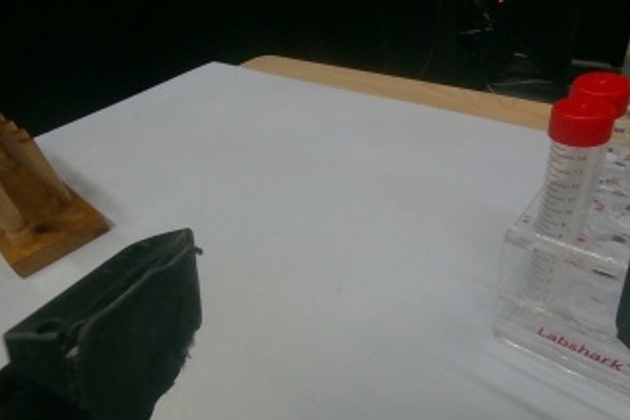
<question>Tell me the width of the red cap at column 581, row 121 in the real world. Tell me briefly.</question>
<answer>For the red cap at column 581, row 121, the width is 1.9 centimeters.</answer>
